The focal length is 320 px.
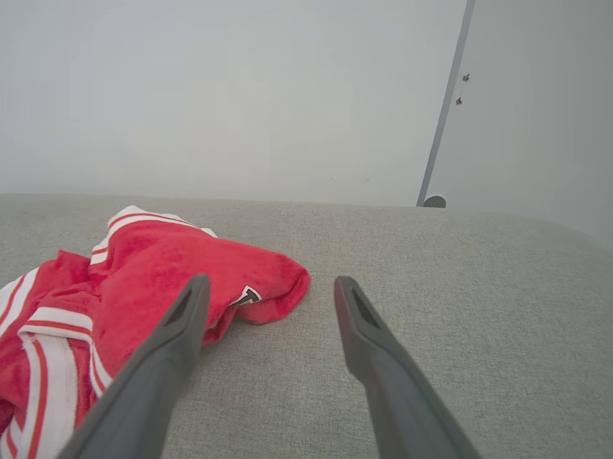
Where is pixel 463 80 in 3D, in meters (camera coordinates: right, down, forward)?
(0.265, -0.255, 0.567)

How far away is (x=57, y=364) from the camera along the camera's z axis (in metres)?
0.163

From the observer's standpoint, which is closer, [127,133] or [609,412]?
[609,412]

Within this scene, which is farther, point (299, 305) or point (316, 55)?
point (316, 55)

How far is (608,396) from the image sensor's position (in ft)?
0.678

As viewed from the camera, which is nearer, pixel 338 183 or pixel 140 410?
pixel 140 410

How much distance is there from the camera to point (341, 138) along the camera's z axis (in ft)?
1.866

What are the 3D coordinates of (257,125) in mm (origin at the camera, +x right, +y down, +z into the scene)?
(-89, -185, 560)

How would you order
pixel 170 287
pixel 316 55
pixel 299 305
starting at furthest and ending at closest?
pixel 316 55
pixel 299 305
pixel 170 287

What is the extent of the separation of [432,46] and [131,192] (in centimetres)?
61.2

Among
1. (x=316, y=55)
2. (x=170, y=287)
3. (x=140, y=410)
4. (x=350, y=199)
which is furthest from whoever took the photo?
(x=350, y=199)

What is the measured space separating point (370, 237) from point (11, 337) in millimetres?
310

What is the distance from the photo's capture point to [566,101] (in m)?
0.576

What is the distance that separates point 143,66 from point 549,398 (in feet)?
2.121

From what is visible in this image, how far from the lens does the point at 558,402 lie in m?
0.203

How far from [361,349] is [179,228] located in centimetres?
17.8

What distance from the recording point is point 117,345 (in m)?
0.153

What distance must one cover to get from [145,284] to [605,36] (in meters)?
0.739

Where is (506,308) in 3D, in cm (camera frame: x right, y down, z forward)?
(15.7, 6.2, 26.8)

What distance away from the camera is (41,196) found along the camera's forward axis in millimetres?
431

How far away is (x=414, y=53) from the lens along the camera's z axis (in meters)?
0.498

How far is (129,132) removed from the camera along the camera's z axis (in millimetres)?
568

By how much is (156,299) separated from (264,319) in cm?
8.8
